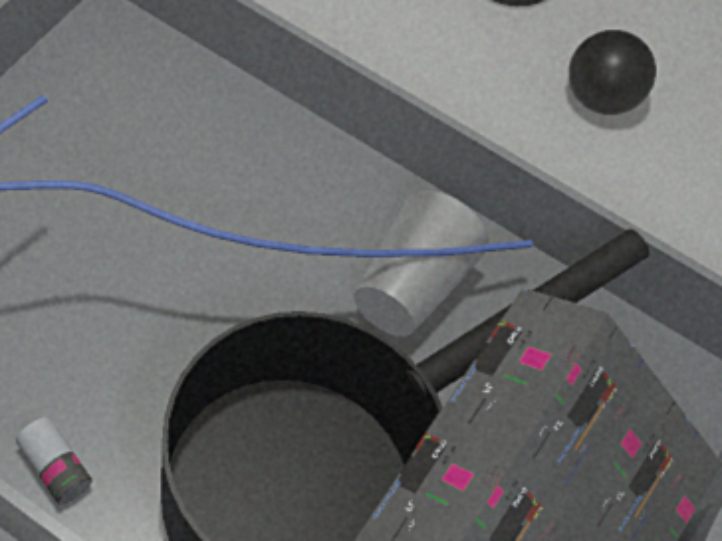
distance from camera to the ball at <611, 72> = 37.2 in
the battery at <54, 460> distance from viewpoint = 29.5 in
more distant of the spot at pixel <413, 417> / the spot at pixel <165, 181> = the spot at pixel <165, 181>
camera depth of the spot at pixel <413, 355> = 33.8 in
